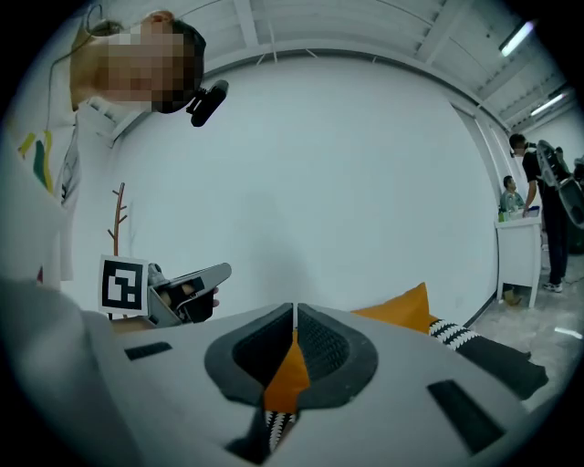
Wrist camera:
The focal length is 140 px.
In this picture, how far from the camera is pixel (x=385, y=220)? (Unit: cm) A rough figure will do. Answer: Roughly 60 cm.
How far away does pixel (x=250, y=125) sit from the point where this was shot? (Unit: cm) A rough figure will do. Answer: Looks like 68 cm.
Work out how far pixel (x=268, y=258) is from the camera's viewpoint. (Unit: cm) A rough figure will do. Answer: 61 cm.
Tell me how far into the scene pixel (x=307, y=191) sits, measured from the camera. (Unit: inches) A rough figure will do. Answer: 25 in or so.
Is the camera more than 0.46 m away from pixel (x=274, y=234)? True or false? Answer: true
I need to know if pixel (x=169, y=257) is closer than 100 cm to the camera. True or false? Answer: true
